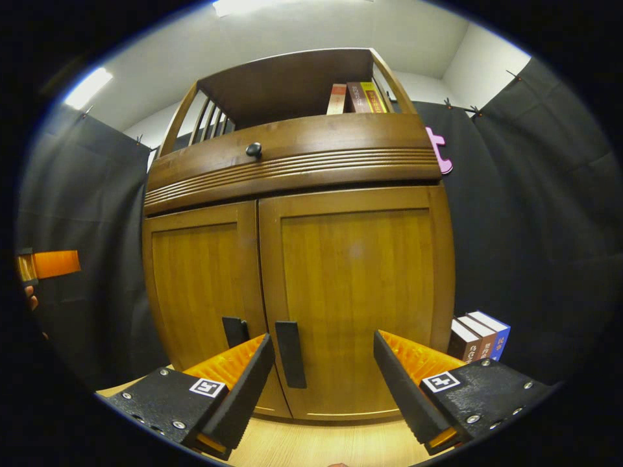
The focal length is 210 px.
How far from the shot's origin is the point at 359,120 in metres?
0.299

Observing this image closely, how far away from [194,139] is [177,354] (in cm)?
63.1

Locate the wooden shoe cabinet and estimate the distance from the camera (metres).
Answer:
[294, 259], 0.285 metres

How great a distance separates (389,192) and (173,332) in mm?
491

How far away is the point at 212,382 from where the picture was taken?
0.211 ft

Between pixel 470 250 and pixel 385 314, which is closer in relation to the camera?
pixel 385 314

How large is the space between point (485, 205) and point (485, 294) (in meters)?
0.483

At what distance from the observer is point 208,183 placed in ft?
1.033

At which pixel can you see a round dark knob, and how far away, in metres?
(254,150), 0.292 metres

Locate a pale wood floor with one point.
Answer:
(320,444)

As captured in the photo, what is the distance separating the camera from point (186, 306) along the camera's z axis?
12.05 inches

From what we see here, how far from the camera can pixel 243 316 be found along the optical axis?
0.293 metres

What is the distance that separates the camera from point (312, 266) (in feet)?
0.918

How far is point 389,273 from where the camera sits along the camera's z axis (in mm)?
262

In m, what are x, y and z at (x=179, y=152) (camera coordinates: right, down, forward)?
(-0.266, -0.186, 0.327)

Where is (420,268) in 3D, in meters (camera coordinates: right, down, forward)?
(0.151, 0.055, 0.255)

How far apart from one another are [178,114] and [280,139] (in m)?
0.432

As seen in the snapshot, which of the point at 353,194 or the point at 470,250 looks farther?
the point at 470,250

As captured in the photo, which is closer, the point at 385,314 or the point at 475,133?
the point at 385,314

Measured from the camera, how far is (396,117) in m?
0.291
